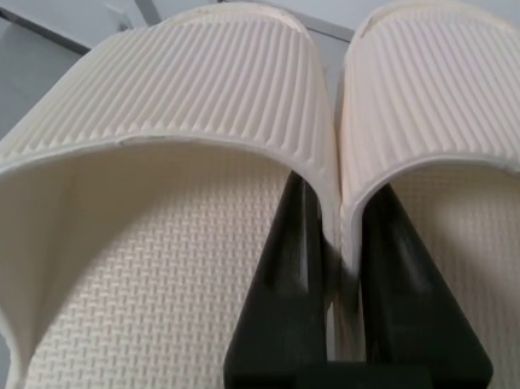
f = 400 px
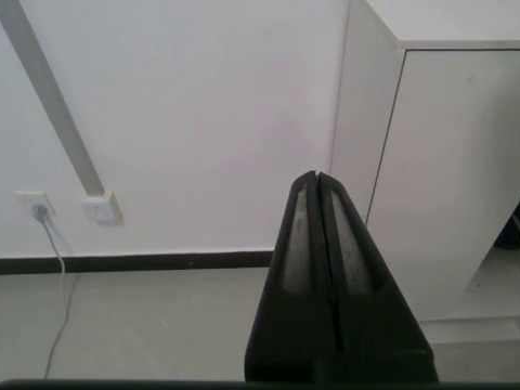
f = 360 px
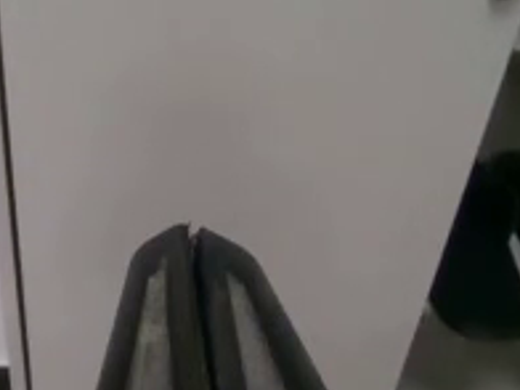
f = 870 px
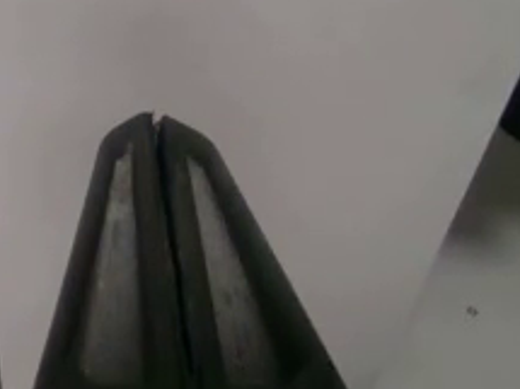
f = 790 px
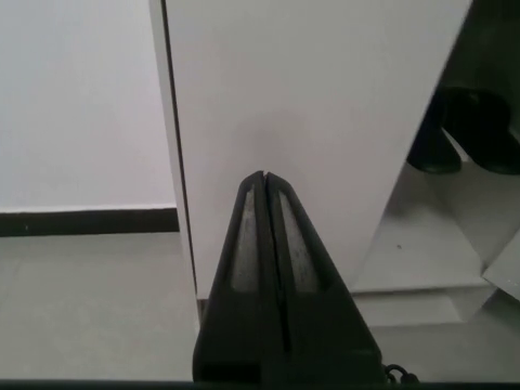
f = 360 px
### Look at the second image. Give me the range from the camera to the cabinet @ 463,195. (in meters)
0.58

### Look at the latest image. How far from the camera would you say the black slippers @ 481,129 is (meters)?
0.58

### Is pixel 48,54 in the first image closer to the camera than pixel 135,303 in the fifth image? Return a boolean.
False

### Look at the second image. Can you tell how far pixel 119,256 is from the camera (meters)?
1.16

